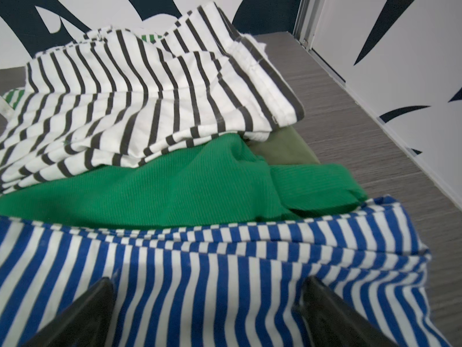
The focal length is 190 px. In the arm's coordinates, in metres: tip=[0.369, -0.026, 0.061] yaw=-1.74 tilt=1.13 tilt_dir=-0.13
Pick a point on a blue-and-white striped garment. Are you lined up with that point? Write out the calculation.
Blue-and-white striped garment: at (215, 255)
Where the gripper would land if lowered straight down: (218, 285)
Offset right in the picture ≈ -0.001 m
Offset up in the picture ≈ 0.013 m
Picture right, in the arm's axes = (cos(yaw), sin(yaw)) = (cos(-1.74), sin(-1.74)) = (-0.168, -0.986)
Picture up, in the arm's axes = (-sin(yaw), cos(yaw)) = (0.986, -0.168)
Move = offset right * picture right + offset up * picture up = -0.001 * (-0.168, -0.986) + 0.013 * (0.986, -0.168) = (0.013, -0.001) m
New position = tip + move = (0.369, -0.026) + (0.013, -0.001) = (0.382, -0.027) m
Distance to move = sqrt(0.013^2 + (-0.001)^2) = 0.013 m
Lined up (within 0.02 m)? 0.013 < 0.02, so yes
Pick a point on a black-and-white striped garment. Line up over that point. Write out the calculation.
Black-and-white striped garment: at (140, 105)
Where the gripper would land if lowered straight down: (218, 285)
Offset right in the picture ≈ -0.079 m
Offset up in the picture ≈ 0.151 m
Picture right, in the arm's axes = (cos(yaw), sin(yaw)) = (cos(-1.74), sin(-1.74)) = (-0.168, -0.986)
Picture up, in the arm's axes = (-sin(yaw), cos(yaw)) = (0.986, -0.168)
Move = offset right * picture right + offset up * picture up = -0.079 * (-0.168, -0.986) + 0.151 * (0.986, -0.168) = (0.162, 0.053) m
New position = tip + move = (0.369, -0.026) + (0.162, 0.053) = (0.531, 0.027) m
Distance to move = sqrt(0.162^2 + 0.053^2) = 0.170 m
Lined up before moving (within 0.02 m)? 0.170 >= 0.02, so no
